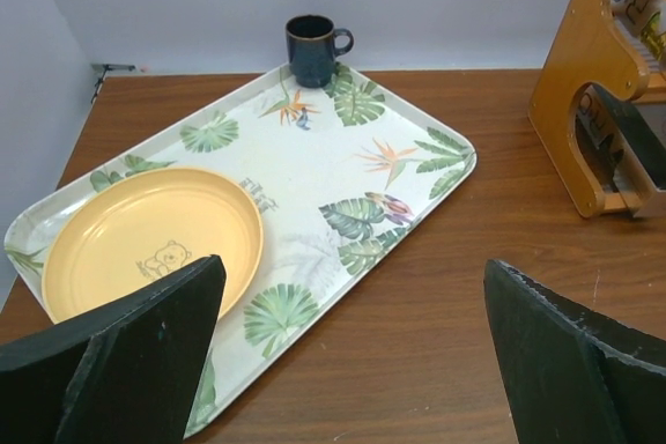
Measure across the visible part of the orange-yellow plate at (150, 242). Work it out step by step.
Real span: about 19.7 cm
Edges: (49, 247), (262, 241)
Span in the image = sqrt((262 - 49)^2 + (247 - 241)^2) = 213 px
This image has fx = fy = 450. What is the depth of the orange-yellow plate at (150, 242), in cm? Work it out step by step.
Depth = focal length * real span / span in the image = 450 * 19.7 / 213 = 41.6 cm
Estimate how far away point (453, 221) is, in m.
0.500
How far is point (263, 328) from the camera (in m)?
0.408
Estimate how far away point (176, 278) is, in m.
0.119
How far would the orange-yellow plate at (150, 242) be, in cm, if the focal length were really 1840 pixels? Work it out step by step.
Depth = focal length * real span / span in the image = 1840 * 19.7 / 213 = 170.2 cm
